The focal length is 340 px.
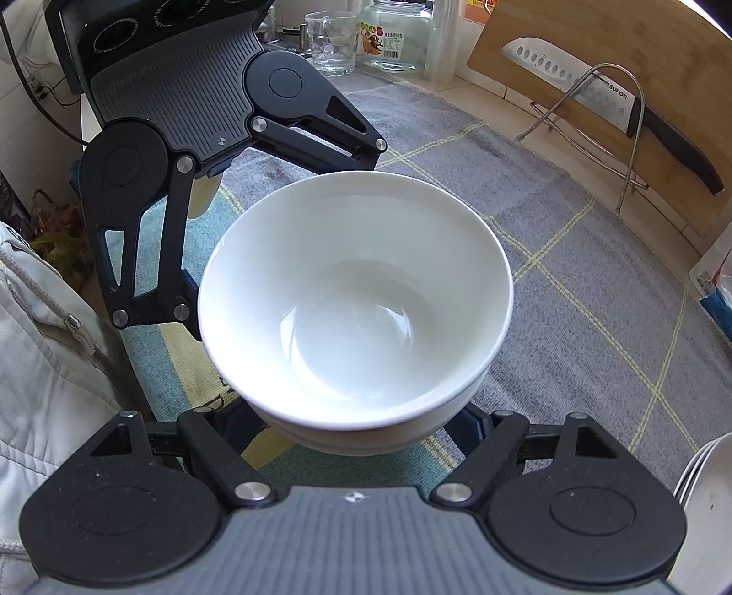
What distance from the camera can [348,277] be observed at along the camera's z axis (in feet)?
0.490

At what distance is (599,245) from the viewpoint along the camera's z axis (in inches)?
9.96

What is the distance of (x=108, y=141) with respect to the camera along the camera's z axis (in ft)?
0.338

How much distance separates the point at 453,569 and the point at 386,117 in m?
0.390

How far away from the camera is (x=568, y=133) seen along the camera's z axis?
0.351 metres

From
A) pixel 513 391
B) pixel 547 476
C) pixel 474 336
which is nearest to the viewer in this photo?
pixel 547 476

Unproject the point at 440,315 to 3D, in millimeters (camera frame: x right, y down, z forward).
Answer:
(34, 1, 132)

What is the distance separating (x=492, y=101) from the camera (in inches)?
15.52

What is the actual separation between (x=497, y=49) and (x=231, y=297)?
427 mm

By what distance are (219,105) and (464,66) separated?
18.98 inches

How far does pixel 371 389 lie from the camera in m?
0.129

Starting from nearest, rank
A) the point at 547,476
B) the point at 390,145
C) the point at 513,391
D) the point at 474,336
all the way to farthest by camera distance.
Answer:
the point at 547,476, the point at 474,336, the point at 513,391, the point at 390,145

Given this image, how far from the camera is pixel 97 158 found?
102mm

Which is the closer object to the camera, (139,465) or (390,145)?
(139,465)

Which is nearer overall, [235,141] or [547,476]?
[547,476]

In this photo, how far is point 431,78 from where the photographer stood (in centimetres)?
41.9

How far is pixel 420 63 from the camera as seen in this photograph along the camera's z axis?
1.381ft

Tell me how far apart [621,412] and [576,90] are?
32.7 cm

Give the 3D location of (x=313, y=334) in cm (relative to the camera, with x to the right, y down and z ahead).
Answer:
(-1.7, 0.9, 14.0)

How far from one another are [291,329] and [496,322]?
0.266 feet

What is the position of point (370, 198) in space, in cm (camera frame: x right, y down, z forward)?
(0.6, -4.7, 13.4)

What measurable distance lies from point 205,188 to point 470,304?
149 mm

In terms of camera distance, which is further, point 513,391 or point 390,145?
point 390,145
